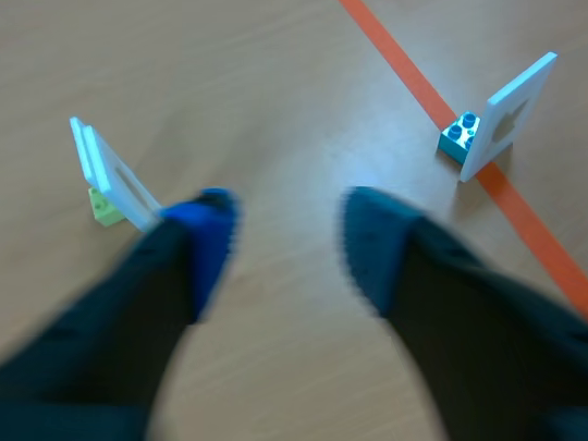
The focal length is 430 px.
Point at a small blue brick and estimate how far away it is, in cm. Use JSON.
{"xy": [455, 138], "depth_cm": 32.8}
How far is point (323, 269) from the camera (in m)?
0.320
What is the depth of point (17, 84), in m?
0.460
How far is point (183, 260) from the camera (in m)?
0.106
